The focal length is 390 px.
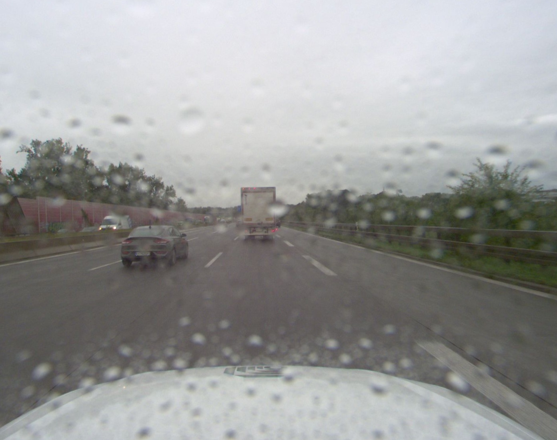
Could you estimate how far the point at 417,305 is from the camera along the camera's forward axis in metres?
6.99

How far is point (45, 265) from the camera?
14.1 meters

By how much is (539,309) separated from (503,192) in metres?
16.4

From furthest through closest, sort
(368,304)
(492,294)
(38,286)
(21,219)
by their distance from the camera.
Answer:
(21,219), (38,286), (492,294), (368,304)

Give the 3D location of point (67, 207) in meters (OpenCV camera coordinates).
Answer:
(-35.49, -2.08, 62.38)

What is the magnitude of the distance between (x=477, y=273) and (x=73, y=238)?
788 inches

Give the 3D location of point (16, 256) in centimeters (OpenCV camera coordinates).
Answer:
(-1124, 152, 1581)

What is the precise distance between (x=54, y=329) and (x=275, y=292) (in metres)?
4.29

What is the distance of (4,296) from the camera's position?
26.0 ft

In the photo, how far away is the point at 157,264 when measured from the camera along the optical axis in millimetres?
11532

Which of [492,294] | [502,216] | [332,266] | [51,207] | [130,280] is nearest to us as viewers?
[492,294]

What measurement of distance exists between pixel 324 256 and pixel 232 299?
9381mm

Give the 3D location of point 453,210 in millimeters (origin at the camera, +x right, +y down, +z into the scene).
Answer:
(9198, -512, 21348)

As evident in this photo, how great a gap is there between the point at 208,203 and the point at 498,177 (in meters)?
17.7

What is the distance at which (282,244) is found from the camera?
24142mm

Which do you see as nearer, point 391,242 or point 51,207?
point 391,242

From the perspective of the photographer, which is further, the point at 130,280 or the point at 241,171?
the point at 241,171

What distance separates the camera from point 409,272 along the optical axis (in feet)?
36.5

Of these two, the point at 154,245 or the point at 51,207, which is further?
the point at 51,207

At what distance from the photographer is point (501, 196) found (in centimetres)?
1986

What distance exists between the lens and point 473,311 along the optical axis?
655 centimetres

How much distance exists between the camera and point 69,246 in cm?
2053

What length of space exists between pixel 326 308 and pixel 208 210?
850 inches
